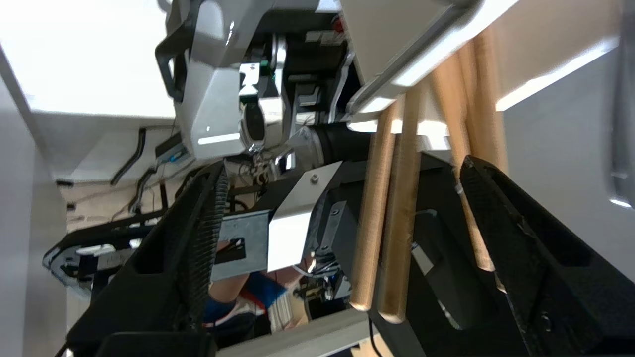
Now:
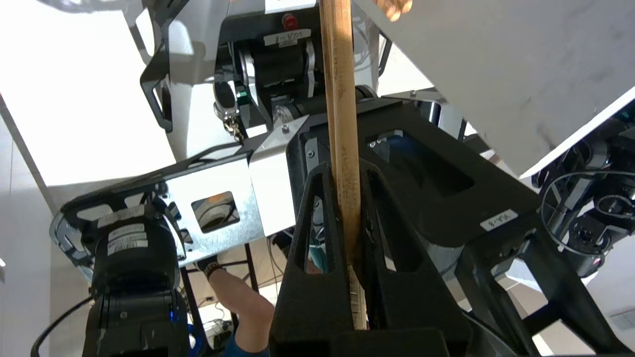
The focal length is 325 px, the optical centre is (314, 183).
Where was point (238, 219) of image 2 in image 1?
[245, 256]
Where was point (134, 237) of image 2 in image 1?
hidden
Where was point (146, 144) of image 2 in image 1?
[147, 87]
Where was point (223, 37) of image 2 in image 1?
[262, 27]
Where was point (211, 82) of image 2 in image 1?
[236, 69]
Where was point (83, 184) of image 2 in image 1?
[72, 114]
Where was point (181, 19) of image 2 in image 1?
[217, 1]
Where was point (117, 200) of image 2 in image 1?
[122, 240]
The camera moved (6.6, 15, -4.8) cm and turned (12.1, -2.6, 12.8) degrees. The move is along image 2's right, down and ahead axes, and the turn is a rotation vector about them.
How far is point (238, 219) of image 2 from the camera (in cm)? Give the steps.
Same point in image 1: (245, 256)
Lens distortion: small
With the camera's turn undone = (245, 256) rotated by (-12.1, 2.6, -12.8) degrees = (283, 345)
Parallax in y = 345 - 219 = 126 px
Pixels from centre = 345 - 183 = 162 px
Depth = (focal length · move down - pixels from centre · move ahead) / parallax = (325 · 15 - 162 · (-4.8)) / 126 = (4875 - (-777.6)) / 126 = 5652.6 / 126 = 44.9 cm
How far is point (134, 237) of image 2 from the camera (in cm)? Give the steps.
Same point in image 1: hidden, so can't triangulate
Estimated depth ≈ 35.1 cm
